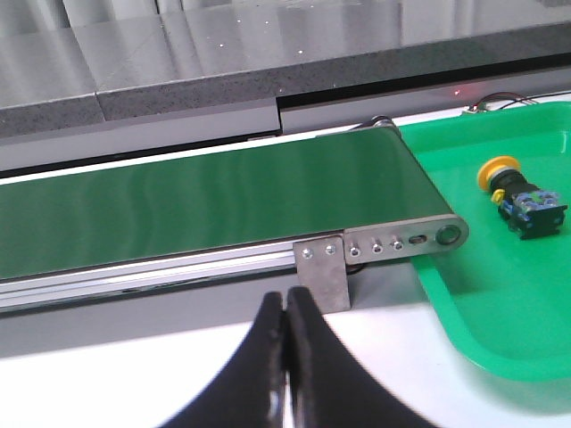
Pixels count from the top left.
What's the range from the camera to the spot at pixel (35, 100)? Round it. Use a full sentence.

The distance from the camera to the spot at pixel (35, 100) is 22 inches.

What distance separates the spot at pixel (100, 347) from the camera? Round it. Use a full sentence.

Measured from the camera, the spot at pixel (100, 347) is 13 inches away.

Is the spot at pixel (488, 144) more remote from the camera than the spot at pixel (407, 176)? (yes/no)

yes

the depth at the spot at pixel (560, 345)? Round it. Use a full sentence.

The z-distance from the camera to the spot at pixel (560, 345) is 11 inches.

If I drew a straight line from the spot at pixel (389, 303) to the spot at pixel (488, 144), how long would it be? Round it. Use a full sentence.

Measured point to point, the spot at pixel (389, 303) and the spot at pixel (488, 144) are 10 inches apart.

